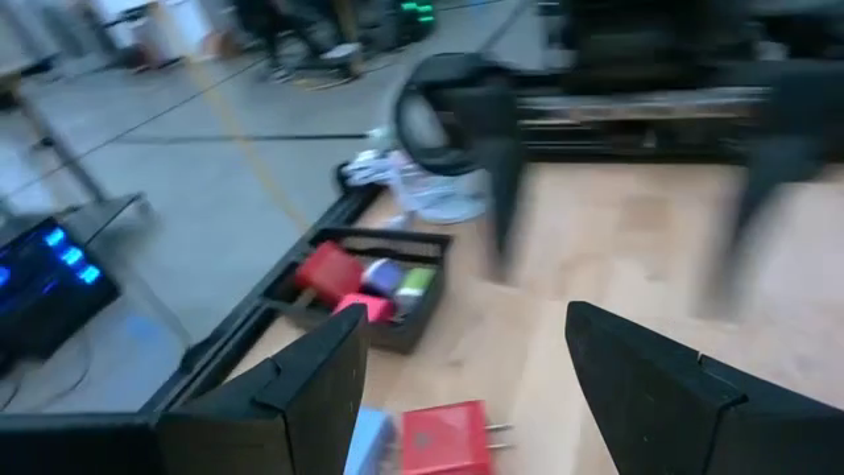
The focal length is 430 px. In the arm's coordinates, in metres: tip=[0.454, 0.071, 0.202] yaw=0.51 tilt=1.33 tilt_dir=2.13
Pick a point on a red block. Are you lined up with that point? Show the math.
Red block: at (446, 436)
Spot straight below the gripper: below the picture
Offset right in the picture ≈ -0.033 m
Offset up in the picture ≈ 0.074 m
Picture right, in the arm's axes = (cos(yaw), sin(yaw)) = (cos(0.51), sin(0.51)) = (0.873, 0.488)
Picture up, in the arm's axes = (-sin(yaw), cos(yaw)) = (-0.488, 0.873)
Move = offset right × picture right + offset up × picture up = -0.033 × (0.873, 0.488) + 0.074 × (-0.488, 0.873) = (-0.065, 0.048) m
Goal = tip + move = (0.454, 0.071) + (-0.065, 0.048) = (0.389, 0.119) m
Distance to move = √((-0.065)² + 0.048²) = 0.081 m
Lined up (within 0.02 m)? 0.081 ≥ 0.02, so no
